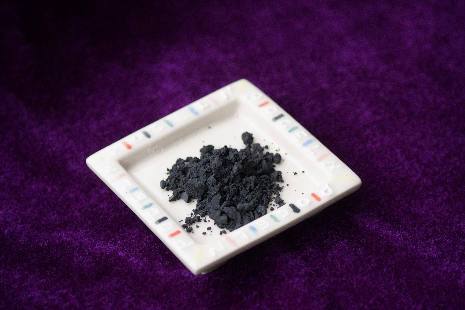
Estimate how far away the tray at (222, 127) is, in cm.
54.6
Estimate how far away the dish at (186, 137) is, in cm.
54.6
